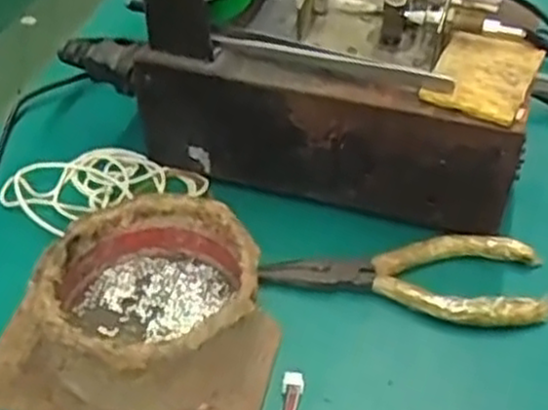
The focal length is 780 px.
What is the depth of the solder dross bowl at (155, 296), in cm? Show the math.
Endpoints: (29, 286), (257, 286)
Actual size ≈ 9.1 cm
Apparent size = 257 - 29 = 228 px
Depth = focal length × actual size / apparent size = 780 × 9.1 / 228 = 31.1 cm
